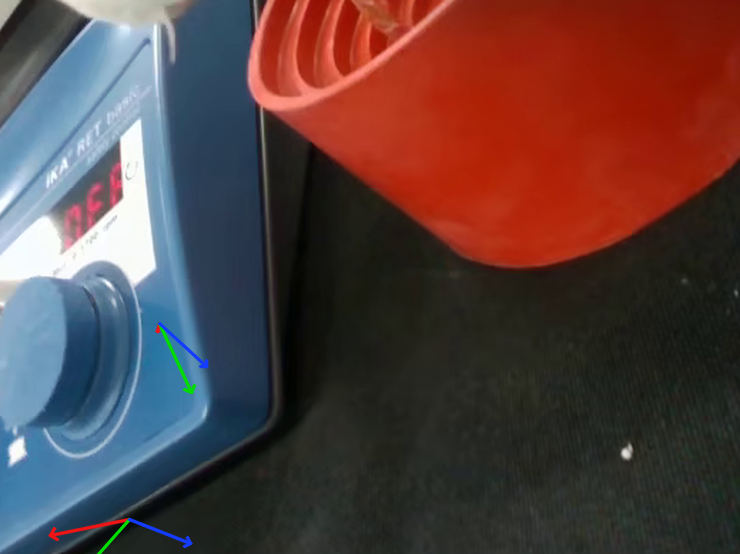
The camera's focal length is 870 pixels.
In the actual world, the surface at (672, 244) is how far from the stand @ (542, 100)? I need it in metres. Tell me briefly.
0.030m
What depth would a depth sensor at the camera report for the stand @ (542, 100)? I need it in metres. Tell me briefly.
Its depth is about 0.120m.
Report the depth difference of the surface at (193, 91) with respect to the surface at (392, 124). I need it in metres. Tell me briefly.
The surface at (193, 91) is farther by 0.067m.
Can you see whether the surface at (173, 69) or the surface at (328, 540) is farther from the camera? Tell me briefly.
The more distant is the surface at (173, 69).
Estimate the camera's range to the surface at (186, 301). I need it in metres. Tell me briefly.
I'd estimate 0.165m.
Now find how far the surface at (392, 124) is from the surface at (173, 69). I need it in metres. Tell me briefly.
roughly 0.085m
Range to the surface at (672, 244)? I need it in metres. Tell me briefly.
Roughly 0.129m.
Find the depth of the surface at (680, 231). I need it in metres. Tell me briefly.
0.129m.
